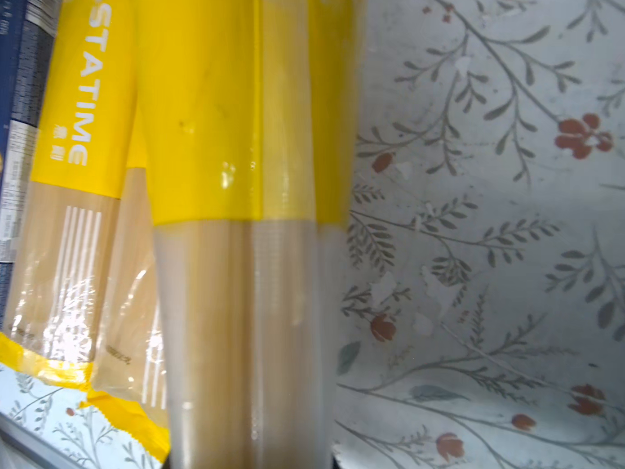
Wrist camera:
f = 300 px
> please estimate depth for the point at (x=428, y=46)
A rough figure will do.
17 centimetres
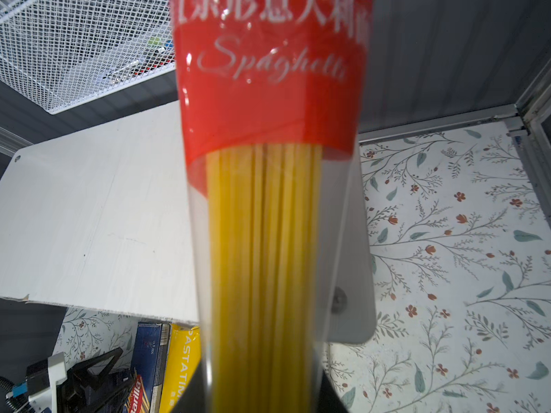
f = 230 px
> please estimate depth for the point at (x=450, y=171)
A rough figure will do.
46 centimetres
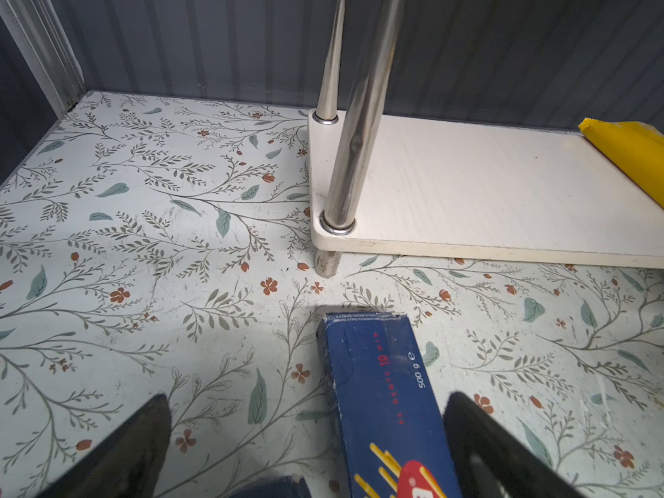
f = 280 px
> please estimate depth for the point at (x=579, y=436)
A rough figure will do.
23 centimetres
